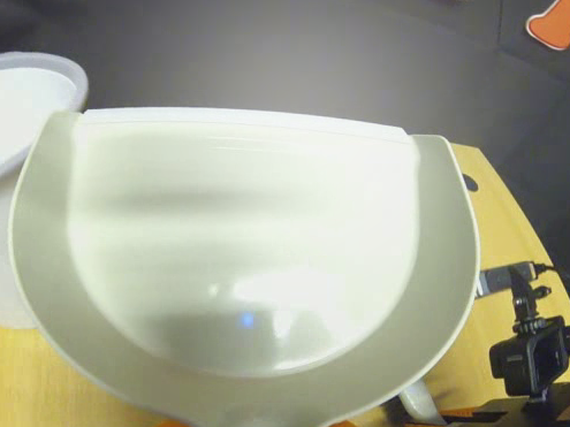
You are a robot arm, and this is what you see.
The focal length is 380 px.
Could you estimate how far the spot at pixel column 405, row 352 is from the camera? 0.128 m
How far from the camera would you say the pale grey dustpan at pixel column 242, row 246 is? 0.158 m
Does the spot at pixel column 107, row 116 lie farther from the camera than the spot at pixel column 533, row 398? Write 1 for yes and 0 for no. 0
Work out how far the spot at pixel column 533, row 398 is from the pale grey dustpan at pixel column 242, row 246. 0.269 m
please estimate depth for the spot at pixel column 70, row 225 0.140 m
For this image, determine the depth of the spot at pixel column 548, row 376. 0.203 m
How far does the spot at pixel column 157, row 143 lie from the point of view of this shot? 0.149 m
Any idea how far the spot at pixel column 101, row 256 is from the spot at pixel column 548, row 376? 0.314 m
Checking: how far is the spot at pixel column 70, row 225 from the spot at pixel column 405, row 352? 0.151 m
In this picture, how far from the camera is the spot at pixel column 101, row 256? 0.143 m
